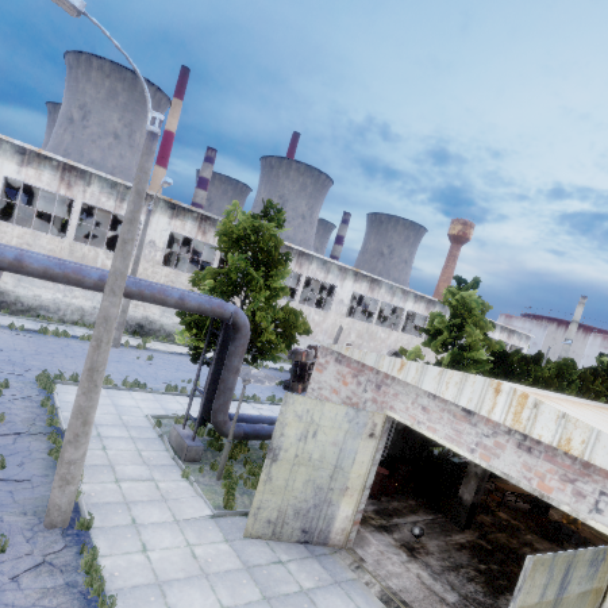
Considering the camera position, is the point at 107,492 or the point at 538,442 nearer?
the point at 538,442

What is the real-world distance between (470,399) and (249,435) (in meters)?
8.67

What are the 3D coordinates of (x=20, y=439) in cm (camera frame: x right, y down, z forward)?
(-819, 400, 1245)

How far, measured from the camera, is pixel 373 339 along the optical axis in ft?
146

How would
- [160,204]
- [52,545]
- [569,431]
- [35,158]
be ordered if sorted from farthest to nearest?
[160,204] > [35,158] > [52,545] > [569,431]

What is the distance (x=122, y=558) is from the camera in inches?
342

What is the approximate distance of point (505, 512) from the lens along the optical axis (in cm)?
1697

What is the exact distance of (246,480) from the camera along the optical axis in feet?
43.5

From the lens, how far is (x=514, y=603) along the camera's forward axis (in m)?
5.20

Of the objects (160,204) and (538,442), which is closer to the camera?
(538,442)

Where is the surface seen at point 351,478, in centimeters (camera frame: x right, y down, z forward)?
(127, 462, 1093)

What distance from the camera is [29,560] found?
795 cm

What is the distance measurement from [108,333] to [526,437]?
8.67m

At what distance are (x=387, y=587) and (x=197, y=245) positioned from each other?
43.1 meters

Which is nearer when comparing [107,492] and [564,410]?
[564,410]

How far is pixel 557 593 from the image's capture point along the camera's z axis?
573cm

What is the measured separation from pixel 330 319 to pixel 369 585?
31546mm

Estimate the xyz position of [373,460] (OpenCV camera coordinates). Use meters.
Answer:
(1.86, 4.18, 11.09)

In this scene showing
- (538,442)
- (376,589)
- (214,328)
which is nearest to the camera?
(538,442)

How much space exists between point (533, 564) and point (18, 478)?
1119 centimetres

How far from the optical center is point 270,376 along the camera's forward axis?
3115 centimetres

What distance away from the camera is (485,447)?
872cm

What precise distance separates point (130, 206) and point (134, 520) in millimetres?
7267
